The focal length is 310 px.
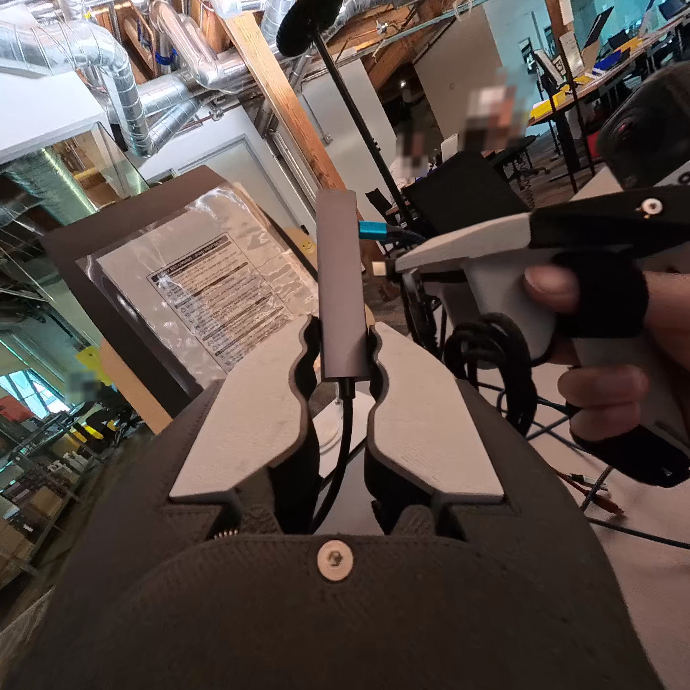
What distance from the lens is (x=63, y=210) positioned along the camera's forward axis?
3695 millimetres

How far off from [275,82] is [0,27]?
1.670 metres

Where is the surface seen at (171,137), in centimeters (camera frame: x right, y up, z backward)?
(-172.6, 206.9, -307.1)

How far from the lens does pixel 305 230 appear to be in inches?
164.60

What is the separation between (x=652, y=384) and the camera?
0.129 metres

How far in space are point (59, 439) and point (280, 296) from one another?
5622 millimetres

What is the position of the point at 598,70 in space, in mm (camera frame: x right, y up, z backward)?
(2739, 2975, -3342)

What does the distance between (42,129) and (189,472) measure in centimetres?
304.4

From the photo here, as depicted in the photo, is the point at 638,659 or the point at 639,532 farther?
the point at 639,532

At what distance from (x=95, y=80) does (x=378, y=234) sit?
3588mm

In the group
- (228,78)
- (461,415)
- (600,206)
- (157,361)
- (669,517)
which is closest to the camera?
(461,415)

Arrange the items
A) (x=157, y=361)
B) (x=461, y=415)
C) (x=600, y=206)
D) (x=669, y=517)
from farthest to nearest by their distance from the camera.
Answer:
(x=157, y=361), (x=669, y=517), (x=600, y=206), (x=461, y=415)

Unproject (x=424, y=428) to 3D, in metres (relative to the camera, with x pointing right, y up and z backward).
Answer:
(0.020, -0.021, -0.078)

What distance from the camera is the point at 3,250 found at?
13.827ft

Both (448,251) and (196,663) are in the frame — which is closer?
(196,663)

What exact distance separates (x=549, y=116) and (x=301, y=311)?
13.277 ft

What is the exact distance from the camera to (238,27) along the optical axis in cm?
247.0

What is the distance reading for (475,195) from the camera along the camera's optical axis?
1.061 meters

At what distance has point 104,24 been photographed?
2.449 m

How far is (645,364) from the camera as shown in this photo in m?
0.129

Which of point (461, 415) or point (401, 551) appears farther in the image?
point (461, 415)

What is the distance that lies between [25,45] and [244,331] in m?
2.730

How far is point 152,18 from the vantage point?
8.097ft
